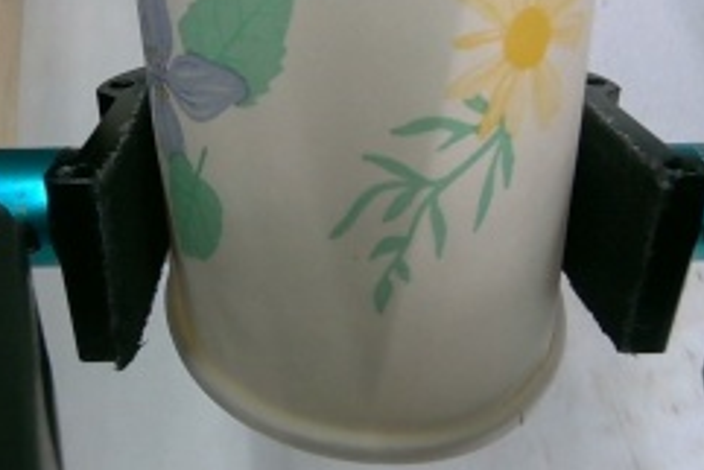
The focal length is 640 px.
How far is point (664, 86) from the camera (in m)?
0.225
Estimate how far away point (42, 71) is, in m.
0.221
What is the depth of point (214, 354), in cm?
9.0
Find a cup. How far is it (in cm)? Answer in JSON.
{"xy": [369, 89], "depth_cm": 6.9}
